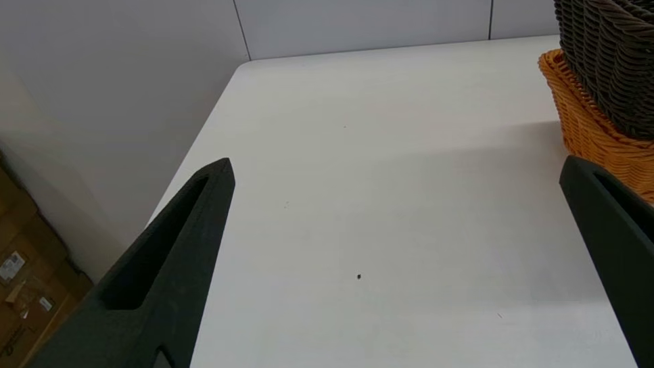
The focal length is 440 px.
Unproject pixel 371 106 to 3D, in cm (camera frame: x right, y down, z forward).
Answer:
(6.0, -10.2, 57.4)

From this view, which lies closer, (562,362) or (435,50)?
(562,362)

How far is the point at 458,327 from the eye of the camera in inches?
12.36

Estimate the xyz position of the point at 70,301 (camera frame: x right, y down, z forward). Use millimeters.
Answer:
(-620, 287, 1122)

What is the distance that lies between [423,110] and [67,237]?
934 millimetres

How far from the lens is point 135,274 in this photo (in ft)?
0.286

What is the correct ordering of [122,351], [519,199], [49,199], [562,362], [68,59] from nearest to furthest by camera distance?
[122,351]
[562,362]
[519,199]
[68,59]
[49,199]

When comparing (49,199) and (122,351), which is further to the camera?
(49,199)

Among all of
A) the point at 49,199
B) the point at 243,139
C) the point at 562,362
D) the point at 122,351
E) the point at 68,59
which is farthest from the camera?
the point at 49,199

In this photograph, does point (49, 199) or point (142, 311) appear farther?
point (49, 199)

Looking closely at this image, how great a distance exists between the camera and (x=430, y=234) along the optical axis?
389 mm

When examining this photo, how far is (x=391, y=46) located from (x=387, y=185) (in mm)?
345

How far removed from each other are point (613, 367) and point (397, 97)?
0.407 meters

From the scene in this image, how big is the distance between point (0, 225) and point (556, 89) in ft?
3.413

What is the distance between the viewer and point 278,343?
0.329 meters

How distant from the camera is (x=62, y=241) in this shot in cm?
109.8

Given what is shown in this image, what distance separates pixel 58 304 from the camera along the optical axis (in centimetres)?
108.2

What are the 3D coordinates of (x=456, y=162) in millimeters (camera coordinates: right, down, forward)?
(140, -23, 460)

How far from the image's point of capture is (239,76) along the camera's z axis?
697 millimetres

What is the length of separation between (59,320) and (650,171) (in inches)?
47.62

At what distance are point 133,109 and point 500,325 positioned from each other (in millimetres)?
737

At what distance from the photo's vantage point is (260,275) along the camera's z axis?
38.4 centimetres

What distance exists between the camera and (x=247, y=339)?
0.337 metres
